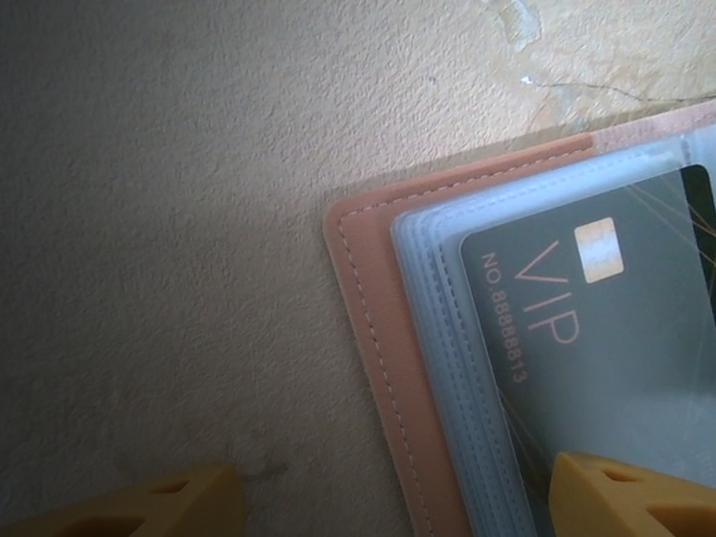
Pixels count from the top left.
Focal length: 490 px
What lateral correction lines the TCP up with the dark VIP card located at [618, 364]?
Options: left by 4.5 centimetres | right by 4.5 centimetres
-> right by 4.5 centimetres
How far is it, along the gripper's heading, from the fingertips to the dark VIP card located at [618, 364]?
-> 1.2 centimetres
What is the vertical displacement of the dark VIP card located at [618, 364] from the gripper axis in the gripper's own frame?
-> up by 1.8 centimetres
